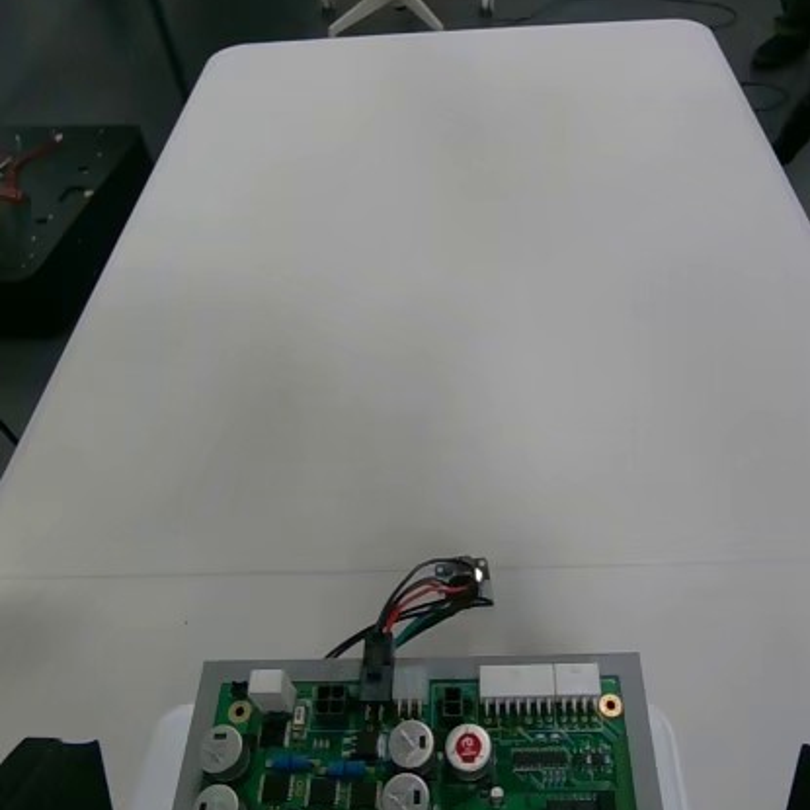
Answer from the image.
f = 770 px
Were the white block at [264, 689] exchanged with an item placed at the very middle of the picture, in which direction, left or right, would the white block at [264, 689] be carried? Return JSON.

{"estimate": "right"}

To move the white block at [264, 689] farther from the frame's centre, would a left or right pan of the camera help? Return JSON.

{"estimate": "right"}

